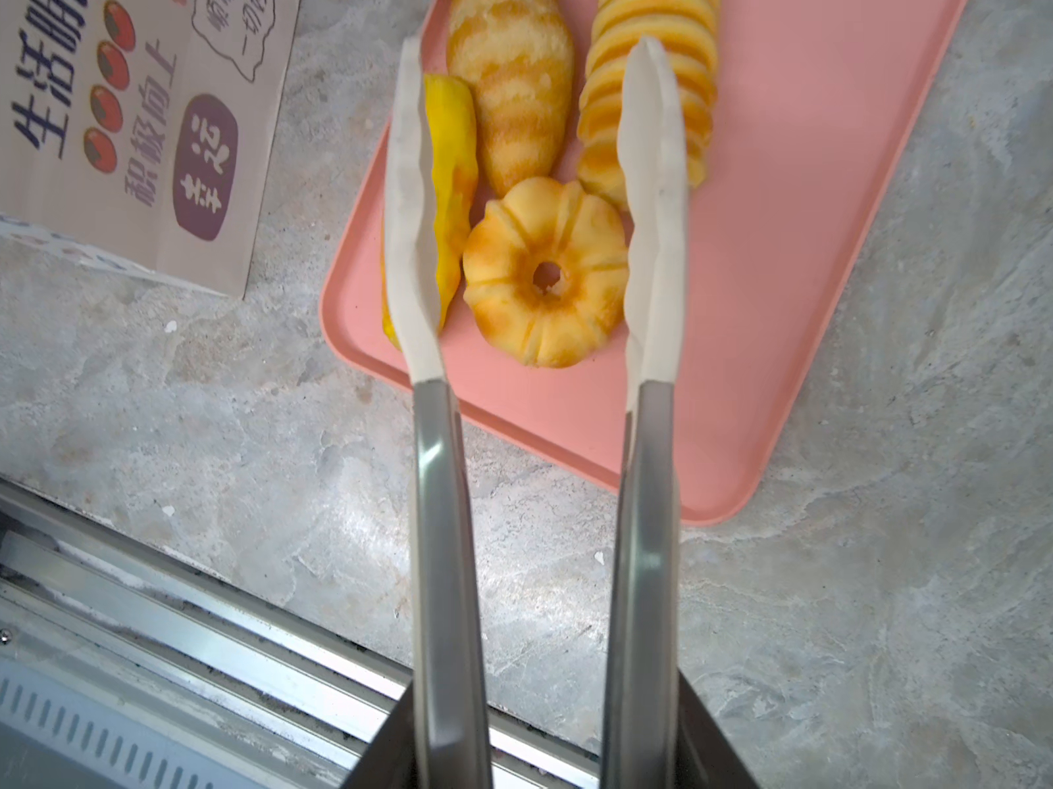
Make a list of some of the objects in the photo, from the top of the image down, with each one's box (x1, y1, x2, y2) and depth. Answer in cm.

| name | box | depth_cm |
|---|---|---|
| pink tray | [320, 0, 964, 525] | 24.4 |
| croissant bread | [447, 0, 574, 197] | 22.0 |
| croissant bread | [577, 0, 719, 211] | 20.9 |

